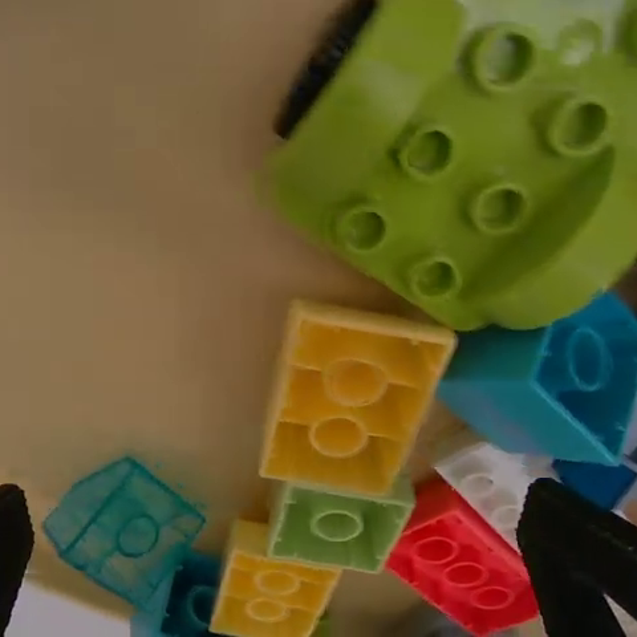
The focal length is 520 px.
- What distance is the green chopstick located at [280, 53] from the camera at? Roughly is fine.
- I'd need a view that shows the green chopstick, and this one doesn't.
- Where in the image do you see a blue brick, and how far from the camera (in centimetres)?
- [555, 378], 10 cm
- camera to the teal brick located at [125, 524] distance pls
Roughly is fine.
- Roughly 16 cm from the viewpoint.
